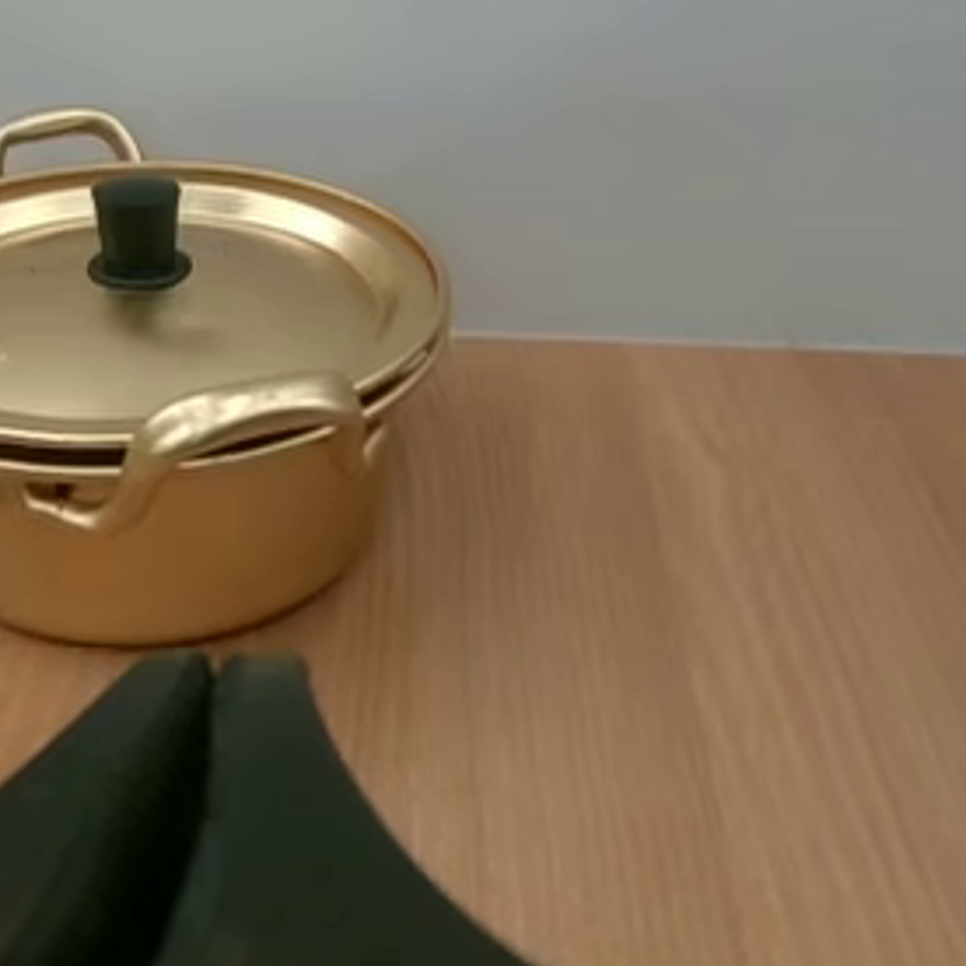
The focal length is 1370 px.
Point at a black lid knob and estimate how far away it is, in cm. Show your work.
Pixel: (138, 208)
Edges: (140, 176), (140, 288)
Apparent span = 288 - 176 = 112 px
Actual span ≈ 3.0 cm
Distance from the camera = focal length · actual span / apparent span = 1370 · 3.0 / 112 = 36.7 cm
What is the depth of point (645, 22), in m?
0.448
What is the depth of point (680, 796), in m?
0.307
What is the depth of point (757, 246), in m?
0.485
